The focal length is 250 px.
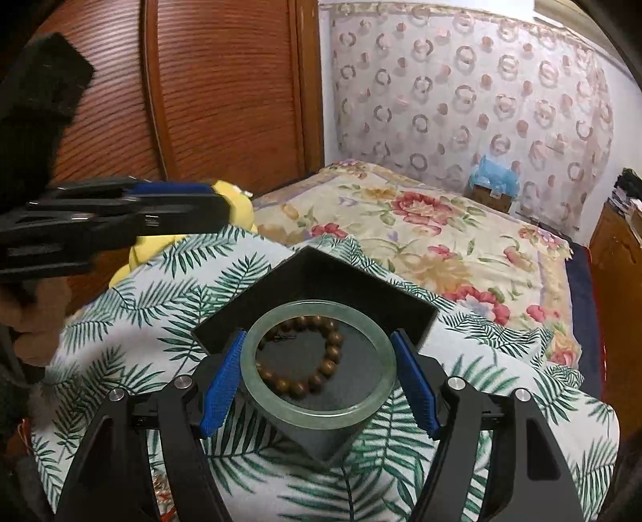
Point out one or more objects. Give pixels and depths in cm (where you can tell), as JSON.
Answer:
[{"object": "open black box", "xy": [321, 277], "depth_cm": 22.2}, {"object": "leaf-print cloth", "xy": [161, 289], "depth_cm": 27.2}, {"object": "green jade bangle", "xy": [325, 364]}]

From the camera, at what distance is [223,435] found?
14.7 centimetres

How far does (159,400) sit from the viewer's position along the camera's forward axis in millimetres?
59

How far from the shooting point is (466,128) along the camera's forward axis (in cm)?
132.7

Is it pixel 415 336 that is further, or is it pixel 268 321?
pixel 415 336

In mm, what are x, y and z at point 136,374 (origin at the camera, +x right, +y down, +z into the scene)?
(-184, 103, 181)

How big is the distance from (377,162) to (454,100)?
87.0 centimetres

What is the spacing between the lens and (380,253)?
73.4cm

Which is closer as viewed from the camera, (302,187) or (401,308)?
(401,308)

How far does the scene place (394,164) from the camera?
185.3 cm

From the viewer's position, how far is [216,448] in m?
0.14

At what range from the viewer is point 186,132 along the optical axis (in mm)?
671

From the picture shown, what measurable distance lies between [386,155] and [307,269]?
6.448ft

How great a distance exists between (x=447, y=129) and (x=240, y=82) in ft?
4.77

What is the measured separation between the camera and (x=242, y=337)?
0.11 metres

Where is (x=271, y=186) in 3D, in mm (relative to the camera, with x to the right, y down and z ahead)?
(-235, -408, 1128)

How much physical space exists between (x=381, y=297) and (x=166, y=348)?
0.21 metres

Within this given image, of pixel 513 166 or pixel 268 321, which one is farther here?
pixel 513 166
